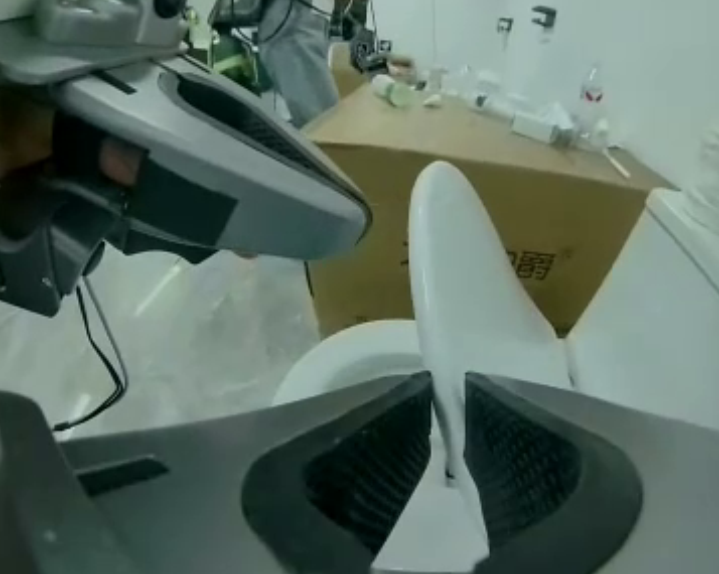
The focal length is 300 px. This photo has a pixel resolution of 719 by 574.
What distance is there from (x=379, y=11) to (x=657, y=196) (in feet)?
12.33

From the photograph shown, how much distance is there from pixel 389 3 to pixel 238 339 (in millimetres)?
3605

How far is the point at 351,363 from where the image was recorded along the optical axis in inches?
18.70

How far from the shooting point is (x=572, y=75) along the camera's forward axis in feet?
2.69

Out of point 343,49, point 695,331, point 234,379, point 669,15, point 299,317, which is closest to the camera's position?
point 695,331

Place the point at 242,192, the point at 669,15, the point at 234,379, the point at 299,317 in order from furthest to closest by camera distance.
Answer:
the point at 299,317 → the point at 234,379 → the point at 669,15 → the point at 242,192

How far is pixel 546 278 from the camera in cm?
60.2

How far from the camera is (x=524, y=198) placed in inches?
19.18

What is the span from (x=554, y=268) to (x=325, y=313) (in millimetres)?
589

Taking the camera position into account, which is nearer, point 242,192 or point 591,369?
point 242,192

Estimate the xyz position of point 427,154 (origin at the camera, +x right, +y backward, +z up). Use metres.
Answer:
(0.109, -0.476, 0.226)

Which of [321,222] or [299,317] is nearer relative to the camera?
[321,222]

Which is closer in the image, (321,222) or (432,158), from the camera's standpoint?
(321,222)

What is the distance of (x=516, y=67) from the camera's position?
5.119 feet

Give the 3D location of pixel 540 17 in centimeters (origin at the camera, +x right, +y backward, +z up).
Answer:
(89.0, -102.5, 145.4)

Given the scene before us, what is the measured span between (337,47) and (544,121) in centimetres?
247.1

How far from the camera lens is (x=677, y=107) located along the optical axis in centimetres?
34.7

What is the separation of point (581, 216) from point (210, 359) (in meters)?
1.08

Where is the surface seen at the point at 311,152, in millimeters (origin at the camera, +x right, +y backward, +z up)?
(-22, -118, 53)

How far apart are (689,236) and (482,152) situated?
0.39m

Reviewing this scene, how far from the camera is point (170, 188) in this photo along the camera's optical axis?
0.08m

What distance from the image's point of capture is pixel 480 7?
220.5 centimetres

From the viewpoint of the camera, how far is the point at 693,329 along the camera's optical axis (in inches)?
7.28
